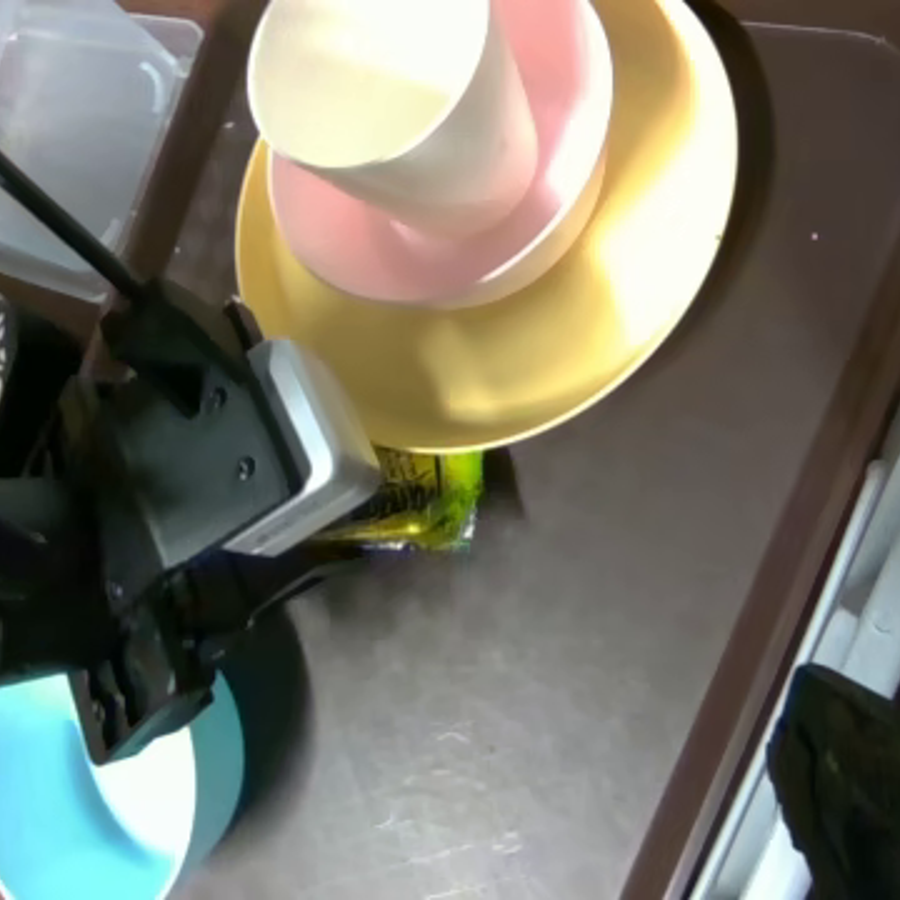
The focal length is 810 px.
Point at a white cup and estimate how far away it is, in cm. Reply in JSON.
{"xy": [383, 76], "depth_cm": 22.8}
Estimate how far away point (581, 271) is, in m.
0.275
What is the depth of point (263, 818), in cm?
31.1
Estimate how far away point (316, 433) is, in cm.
17.4
